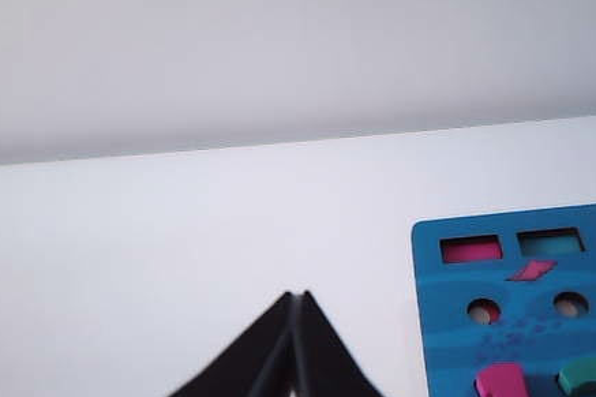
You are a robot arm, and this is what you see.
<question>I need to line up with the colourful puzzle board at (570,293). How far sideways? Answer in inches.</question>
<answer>right: 3.9 inches</answer>
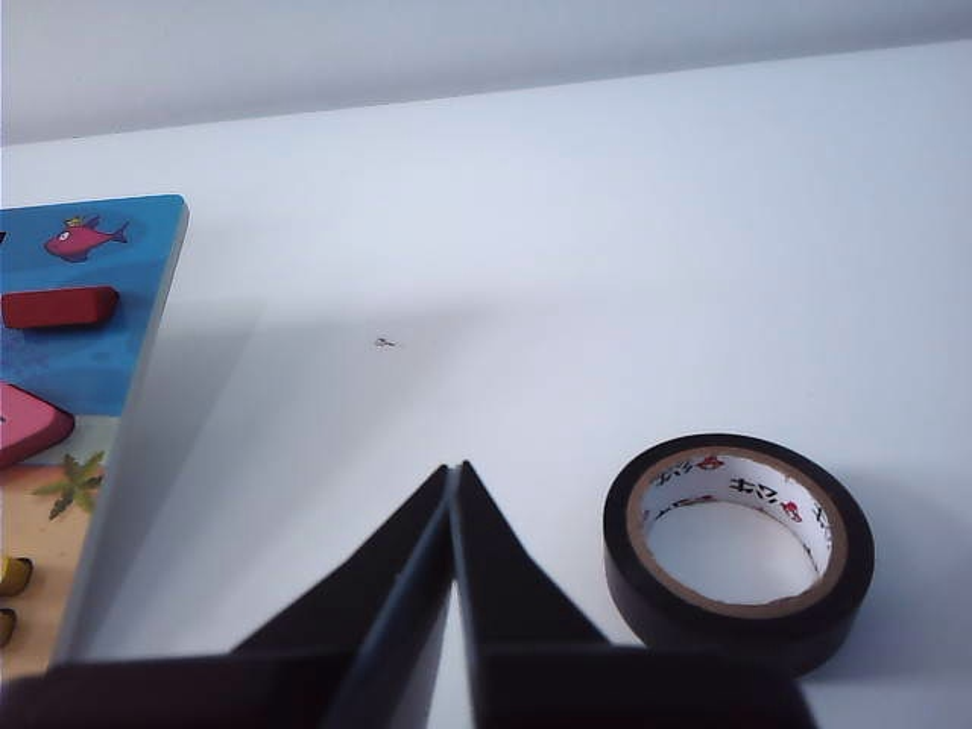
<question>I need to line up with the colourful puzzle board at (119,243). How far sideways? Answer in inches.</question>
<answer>left: 4.9 inches</answer>
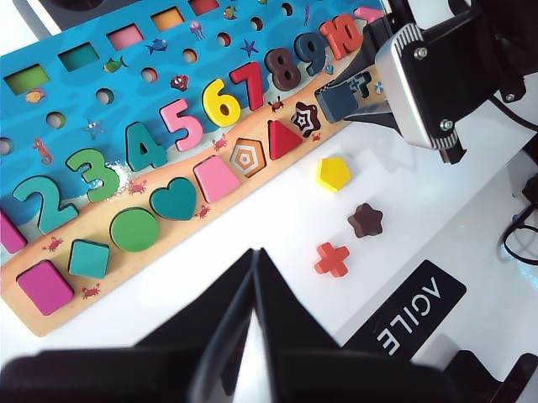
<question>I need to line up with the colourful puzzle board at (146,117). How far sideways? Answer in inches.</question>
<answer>left: 4.2 inches</answer>
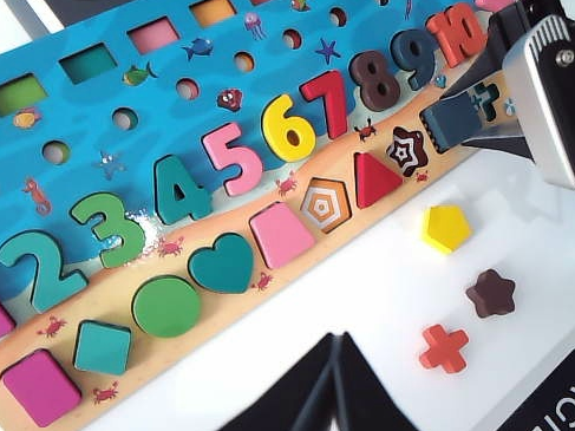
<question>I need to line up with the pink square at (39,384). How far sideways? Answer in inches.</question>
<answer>left: 6.4 inches</answer>
